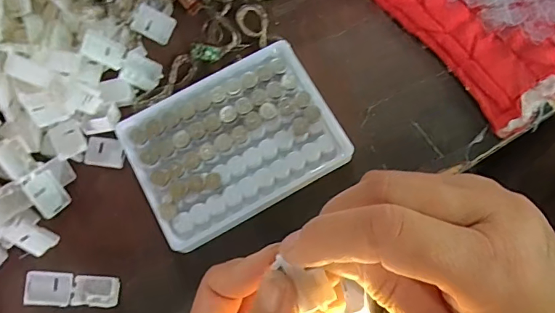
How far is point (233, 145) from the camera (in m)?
0.289
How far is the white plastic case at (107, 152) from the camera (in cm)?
31.2
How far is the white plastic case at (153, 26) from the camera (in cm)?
32.4
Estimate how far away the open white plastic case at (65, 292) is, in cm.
28.7
